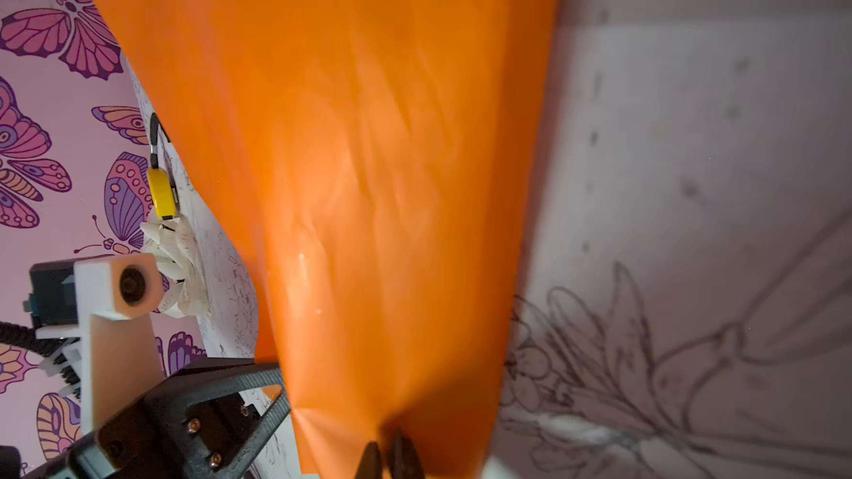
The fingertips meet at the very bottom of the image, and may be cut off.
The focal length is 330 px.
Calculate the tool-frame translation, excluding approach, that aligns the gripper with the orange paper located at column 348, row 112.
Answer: The move is 0.6 cm left and 8.5 cm up.
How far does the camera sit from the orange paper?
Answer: Around 6.4 cm.
